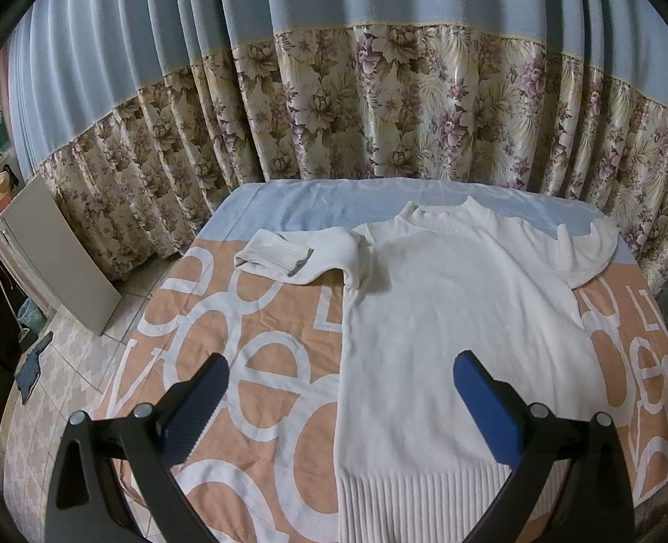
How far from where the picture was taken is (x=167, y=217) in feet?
3.753

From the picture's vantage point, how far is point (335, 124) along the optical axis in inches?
29.76

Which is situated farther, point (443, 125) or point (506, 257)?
point (443, 125)

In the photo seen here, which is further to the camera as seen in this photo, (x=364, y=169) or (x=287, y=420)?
(x=364, y=169)

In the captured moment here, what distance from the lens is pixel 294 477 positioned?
0.225m

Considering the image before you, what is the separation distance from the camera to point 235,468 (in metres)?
0.231

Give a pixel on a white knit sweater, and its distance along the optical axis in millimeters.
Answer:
[450, 319], 338 millimeters

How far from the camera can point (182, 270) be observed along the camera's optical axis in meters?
0.472

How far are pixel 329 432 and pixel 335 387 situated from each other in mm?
57

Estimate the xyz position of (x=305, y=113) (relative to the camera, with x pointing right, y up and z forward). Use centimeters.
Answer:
(-8.0, 43.4, 65.6)

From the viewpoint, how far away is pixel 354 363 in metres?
0.310

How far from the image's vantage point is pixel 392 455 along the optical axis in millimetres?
232

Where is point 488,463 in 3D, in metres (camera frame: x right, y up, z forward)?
(0.162, -0.203, 0.200)

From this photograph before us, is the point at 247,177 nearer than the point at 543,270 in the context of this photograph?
No

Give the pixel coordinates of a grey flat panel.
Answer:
[60, 257]

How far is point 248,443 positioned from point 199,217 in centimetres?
105.5

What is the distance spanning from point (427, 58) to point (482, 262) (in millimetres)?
584

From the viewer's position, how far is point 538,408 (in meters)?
0.061

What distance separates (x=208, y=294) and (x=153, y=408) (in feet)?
1.295
